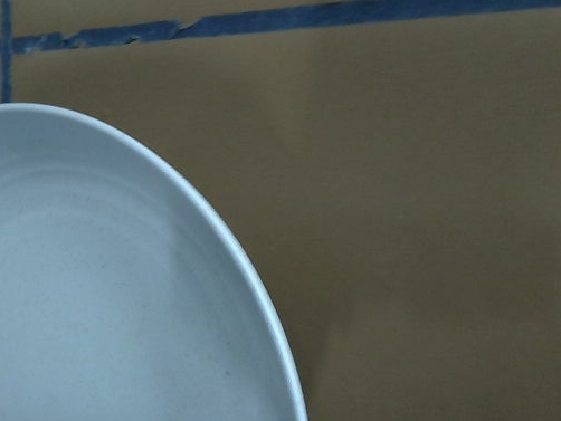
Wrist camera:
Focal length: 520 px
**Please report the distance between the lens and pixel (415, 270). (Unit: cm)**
20.9

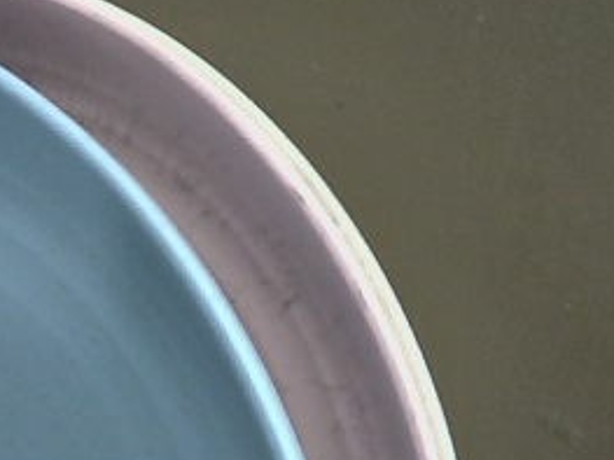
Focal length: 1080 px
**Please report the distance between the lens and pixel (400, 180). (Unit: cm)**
20.4

